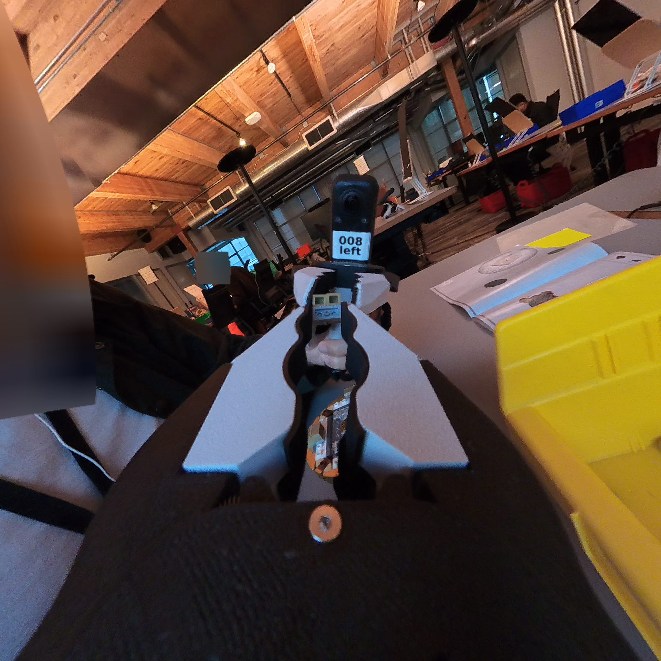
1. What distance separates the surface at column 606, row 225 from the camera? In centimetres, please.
41.1 centimetres.
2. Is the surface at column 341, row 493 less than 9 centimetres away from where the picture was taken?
No.
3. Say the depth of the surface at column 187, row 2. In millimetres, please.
2321 millimetres.
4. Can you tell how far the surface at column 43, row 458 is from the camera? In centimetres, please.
23.3 centimetres.
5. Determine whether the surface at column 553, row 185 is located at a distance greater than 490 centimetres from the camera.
No.
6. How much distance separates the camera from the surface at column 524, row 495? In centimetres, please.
5.8 centimetres.
